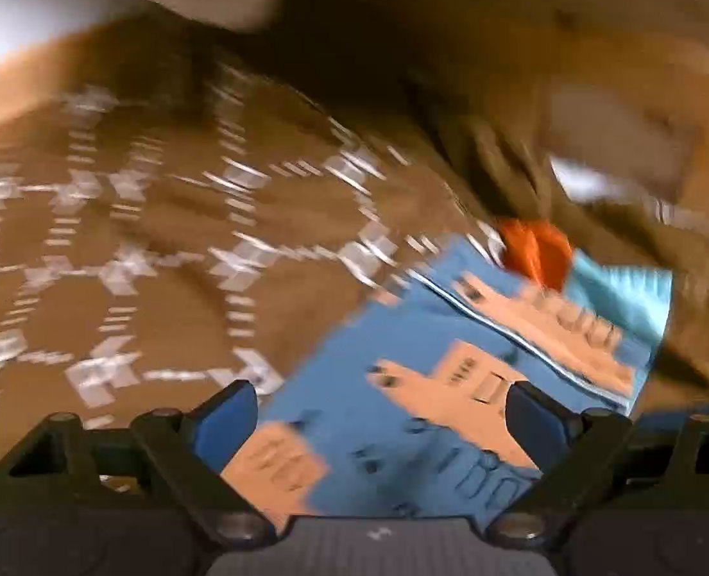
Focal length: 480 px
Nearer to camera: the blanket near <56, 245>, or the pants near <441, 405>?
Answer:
The pants
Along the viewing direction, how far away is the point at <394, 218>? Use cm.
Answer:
27.5 cm
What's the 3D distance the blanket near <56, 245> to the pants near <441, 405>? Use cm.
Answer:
26.6 cm
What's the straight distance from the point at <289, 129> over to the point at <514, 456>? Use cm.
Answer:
23.6 cm
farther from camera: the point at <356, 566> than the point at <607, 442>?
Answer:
No
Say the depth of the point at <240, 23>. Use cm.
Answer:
26.3 cm
